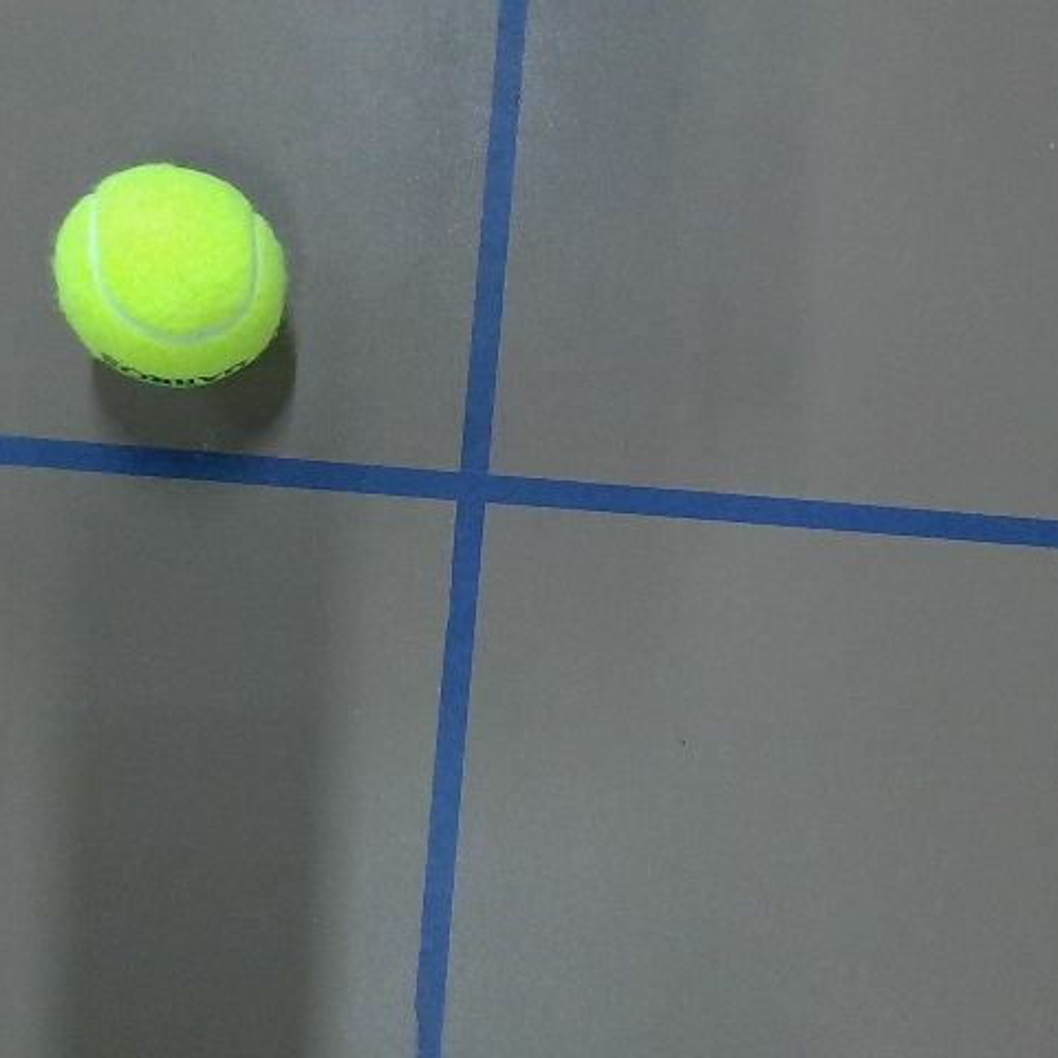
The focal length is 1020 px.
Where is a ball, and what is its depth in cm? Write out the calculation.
Position in the image: (168, 270)
Opposite edges: (88, 350), (249, 206)
Size in the image = √((249 − 88)² + (350 − 206)²) = 216 px
Physical size ≈ 6.5 cm
Distance = focal length × physical size ÷ size in the image = 1020 × 6.5 ÷ 216 = 30.7 cm
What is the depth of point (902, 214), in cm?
37.2
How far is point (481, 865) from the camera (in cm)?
35.5
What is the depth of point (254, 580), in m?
0.354
